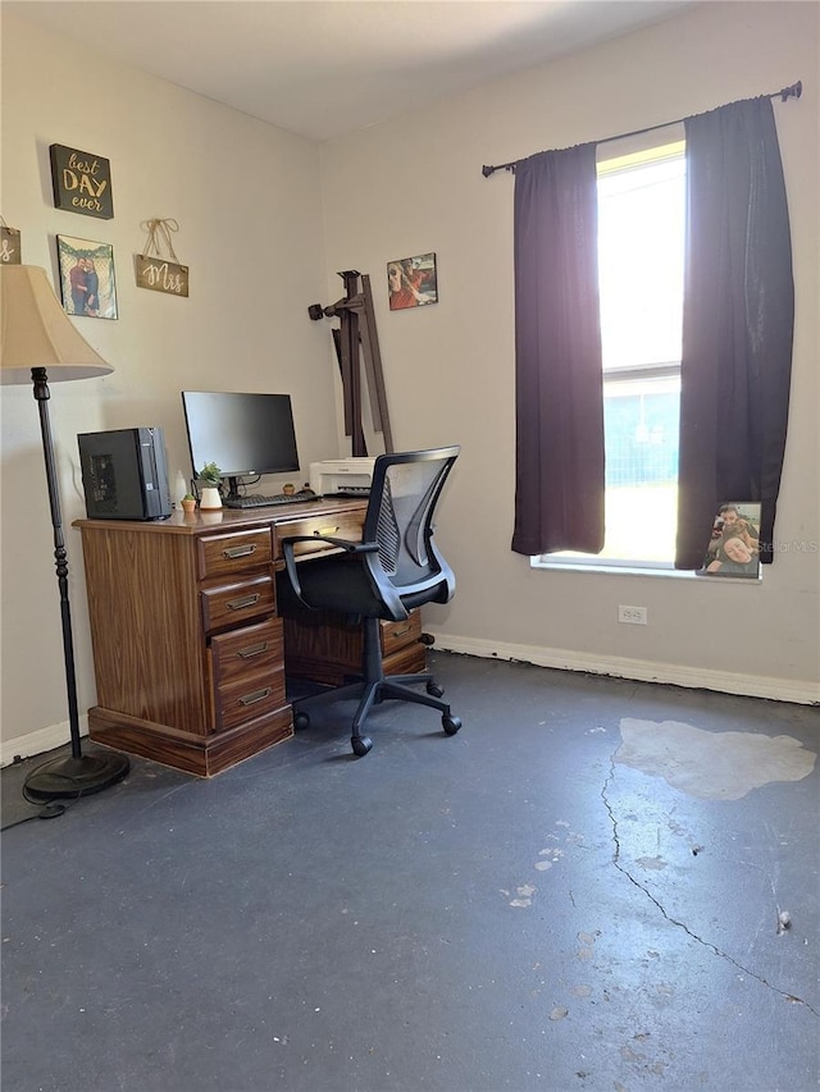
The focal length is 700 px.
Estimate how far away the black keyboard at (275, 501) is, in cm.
284.2
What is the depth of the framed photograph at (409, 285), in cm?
344.7
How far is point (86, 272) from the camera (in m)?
2.623
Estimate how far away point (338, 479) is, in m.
3.283
